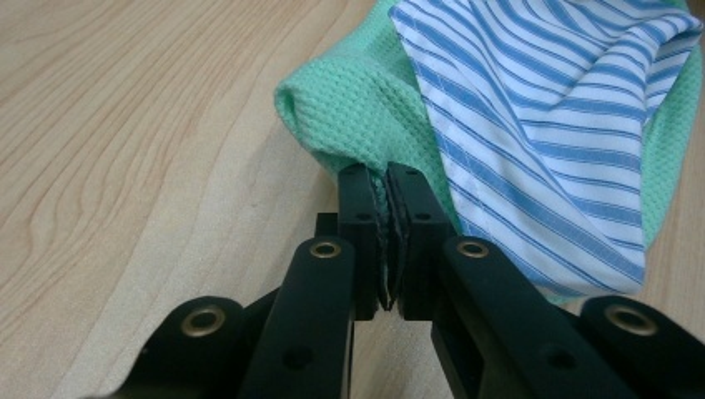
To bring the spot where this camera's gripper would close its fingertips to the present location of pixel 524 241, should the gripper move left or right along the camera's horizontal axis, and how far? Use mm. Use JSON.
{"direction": "right", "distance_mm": 36}

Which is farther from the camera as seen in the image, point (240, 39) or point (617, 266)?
point (240, 39)

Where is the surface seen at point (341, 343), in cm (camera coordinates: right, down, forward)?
(-0.2, 2.1, 5.2)

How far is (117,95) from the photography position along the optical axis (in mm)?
147

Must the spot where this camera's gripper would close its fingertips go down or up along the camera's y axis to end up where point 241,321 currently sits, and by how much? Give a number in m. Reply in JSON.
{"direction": "down", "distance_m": 0.018}

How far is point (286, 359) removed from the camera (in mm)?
50

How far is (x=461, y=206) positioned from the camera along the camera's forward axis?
9.7cm

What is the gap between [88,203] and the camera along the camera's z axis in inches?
4.94

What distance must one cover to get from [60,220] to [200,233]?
4.8 centimetres

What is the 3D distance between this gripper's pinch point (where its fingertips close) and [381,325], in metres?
0.037

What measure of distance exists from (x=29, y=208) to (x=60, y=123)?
36mm

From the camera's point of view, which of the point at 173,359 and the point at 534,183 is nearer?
the point at 173,359

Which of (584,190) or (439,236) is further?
(584,190)

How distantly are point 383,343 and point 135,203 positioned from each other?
9.7cm

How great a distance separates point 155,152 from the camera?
5.34 inches

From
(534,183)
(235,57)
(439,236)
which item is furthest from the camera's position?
(235,57)

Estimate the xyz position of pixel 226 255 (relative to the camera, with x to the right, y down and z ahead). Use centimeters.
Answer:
(-4.2, 1.8, 12.0)

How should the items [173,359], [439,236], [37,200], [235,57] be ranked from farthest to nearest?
1. [235,57]
2. [37,200]
3. [439,236]
4. [173,359]

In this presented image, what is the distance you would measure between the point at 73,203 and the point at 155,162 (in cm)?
3.0

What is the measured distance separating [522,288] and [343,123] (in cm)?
5.5

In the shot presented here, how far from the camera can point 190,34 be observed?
6.45 inches

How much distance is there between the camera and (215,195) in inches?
5.08

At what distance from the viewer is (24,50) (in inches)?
6.09

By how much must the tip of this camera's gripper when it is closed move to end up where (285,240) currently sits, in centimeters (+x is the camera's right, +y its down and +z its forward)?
(-3.3, 1.2, 1.1)

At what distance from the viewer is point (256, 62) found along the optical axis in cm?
15.8

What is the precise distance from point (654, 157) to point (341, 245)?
139mm

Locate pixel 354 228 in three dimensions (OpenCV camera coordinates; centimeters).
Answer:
(0.0, 0.6, 7.4)
